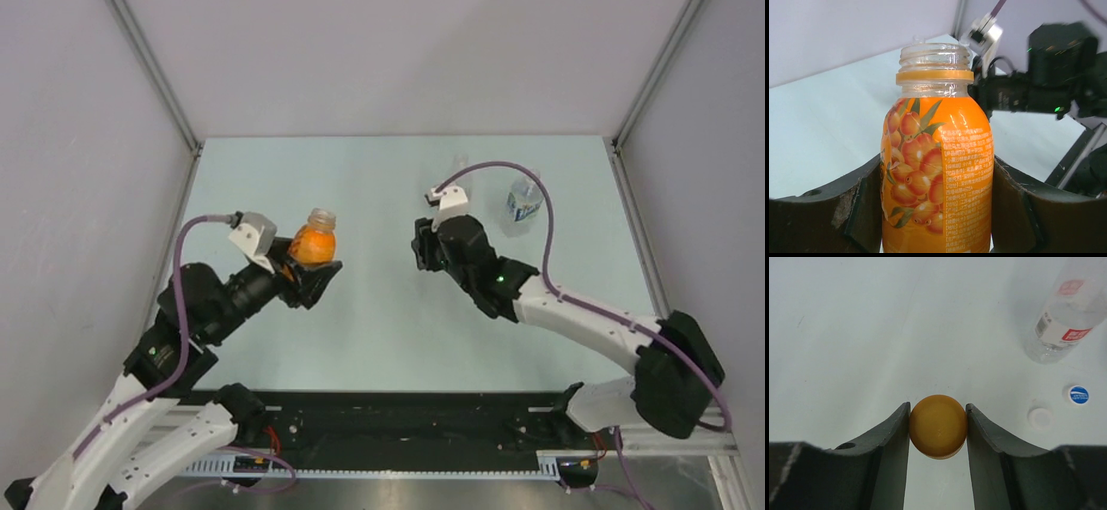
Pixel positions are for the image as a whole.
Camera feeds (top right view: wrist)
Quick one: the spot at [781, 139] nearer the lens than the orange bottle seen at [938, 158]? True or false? false
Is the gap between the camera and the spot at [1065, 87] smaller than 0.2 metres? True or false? false
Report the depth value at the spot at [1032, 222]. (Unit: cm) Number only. 3.1
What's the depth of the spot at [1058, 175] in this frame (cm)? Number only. 56.9
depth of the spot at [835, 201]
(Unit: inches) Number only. 1.3
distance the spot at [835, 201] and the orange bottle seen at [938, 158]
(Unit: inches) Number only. 2.3
